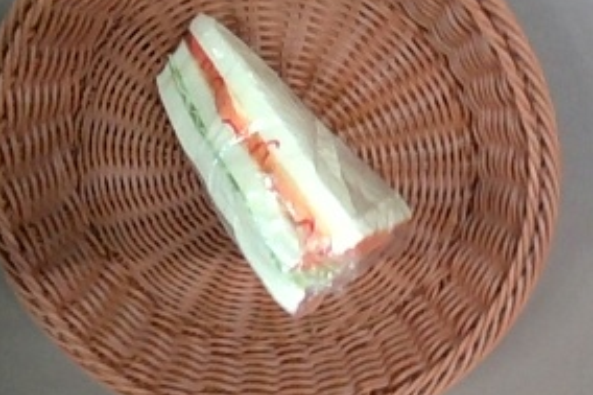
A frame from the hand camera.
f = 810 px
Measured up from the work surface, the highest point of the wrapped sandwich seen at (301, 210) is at 12 centimetres.
